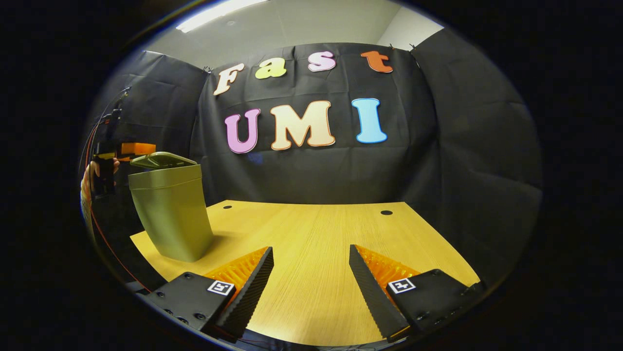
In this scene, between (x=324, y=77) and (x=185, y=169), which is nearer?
(x=185, y=169)

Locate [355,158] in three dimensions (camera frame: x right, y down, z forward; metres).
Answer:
(0.242, -0.179, 0.753)

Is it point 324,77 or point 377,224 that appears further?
point 324,77

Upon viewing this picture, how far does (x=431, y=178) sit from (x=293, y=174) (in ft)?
2.462

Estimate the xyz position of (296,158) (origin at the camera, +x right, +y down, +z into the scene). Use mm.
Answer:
(-52, -193, 839)

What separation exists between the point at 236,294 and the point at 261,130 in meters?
0.947

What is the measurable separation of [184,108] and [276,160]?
91.3 cm

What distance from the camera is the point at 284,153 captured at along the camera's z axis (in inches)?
33.60

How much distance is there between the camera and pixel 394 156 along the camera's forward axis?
68.3 cm

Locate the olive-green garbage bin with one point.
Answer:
(168, 214)

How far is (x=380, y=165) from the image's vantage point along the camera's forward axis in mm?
719

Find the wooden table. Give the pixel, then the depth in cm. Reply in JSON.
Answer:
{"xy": [311, 229], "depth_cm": 50.5}

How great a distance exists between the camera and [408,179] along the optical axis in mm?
700

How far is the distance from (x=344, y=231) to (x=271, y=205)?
1.512ft

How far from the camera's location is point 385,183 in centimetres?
73.5

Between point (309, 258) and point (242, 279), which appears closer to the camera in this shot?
point (242, 279)

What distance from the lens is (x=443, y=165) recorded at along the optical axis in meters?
0.595

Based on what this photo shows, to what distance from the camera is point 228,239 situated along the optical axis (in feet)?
1.455

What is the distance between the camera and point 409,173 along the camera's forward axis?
0.691 meters
